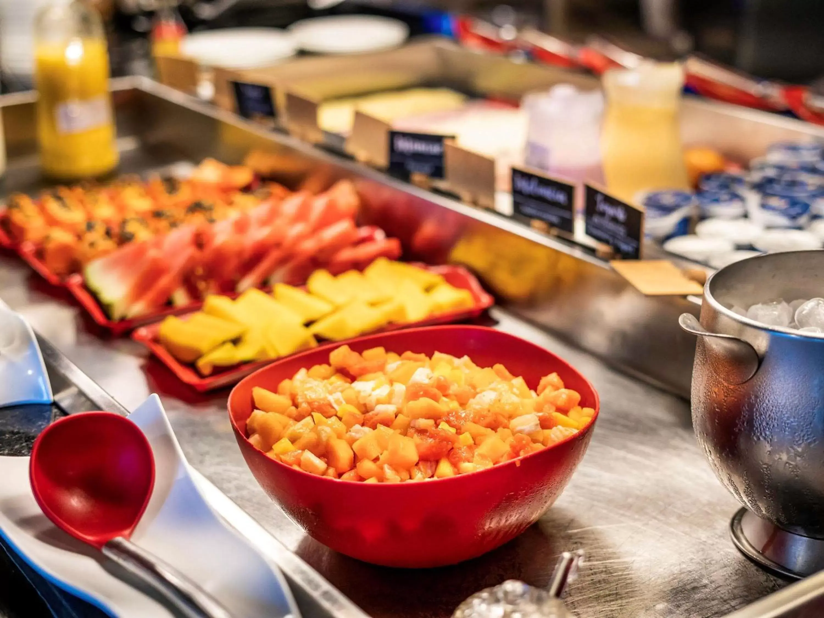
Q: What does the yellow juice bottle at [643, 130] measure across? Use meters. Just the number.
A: 0.09
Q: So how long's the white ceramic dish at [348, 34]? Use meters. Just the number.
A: 0.20
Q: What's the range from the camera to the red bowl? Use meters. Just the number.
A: 1.11
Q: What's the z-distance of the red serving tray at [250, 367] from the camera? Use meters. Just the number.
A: 1.43
